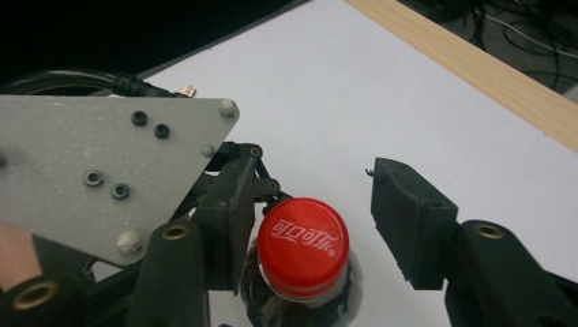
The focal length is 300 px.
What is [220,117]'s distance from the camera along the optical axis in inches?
4.18

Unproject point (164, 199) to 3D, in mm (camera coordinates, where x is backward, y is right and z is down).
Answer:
(-91, -38, 11)

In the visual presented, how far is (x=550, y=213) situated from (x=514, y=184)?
0.04m

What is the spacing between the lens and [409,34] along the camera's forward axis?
47.5 centimetres

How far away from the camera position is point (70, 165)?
3.15 inches

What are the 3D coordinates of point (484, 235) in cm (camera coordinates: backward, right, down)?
(-6.6, 4.4, 1.6)

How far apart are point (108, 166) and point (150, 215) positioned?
0.02 meters

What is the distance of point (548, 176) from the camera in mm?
315

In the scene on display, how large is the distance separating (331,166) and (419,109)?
0.458 feet

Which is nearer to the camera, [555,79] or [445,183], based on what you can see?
[445,183]

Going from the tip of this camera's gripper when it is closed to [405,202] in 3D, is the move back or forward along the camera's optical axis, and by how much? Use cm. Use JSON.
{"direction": "back", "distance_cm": 3.3}

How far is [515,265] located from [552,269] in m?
0.30

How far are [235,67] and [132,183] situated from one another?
0.38 metres

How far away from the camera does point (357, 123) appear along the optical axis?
36.9 cm

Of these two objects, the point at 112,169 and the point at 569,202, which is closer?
the point at 112,169

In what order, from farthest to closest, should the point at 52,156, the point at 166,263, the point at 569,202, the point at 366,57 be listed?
the point at 366,57 > the point at 569,202 > the point at 52,156 > the point at 166,263

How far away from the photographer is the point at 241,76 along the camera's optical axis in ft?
1.39

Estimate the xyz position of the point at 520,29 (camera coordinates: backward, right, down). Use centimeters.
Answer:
(-125.9, 99.1, -57.3)

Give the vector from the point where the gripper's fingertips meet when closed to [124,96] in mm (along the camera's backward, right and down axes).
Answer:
(-18, -81, -36)

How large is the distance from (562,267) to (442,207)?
0.30 m

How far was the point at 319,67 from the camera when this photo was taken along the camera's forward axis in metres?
0.42

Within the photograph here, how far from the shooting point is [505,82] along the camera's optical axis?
1.349ft

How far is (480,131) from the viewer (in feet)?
1.15

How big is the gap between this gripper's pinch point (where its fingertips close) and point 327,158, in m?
0.24

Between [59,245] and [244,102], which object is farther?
[244,102]

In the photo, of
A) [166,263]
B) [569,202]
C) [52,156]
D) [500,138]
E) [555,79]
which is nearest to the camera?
[166,263]

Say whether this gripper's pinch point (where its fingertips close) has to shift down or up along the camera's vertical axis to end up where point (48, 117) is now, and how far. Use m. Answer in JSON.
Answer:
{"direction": "up", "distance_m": 0.019}
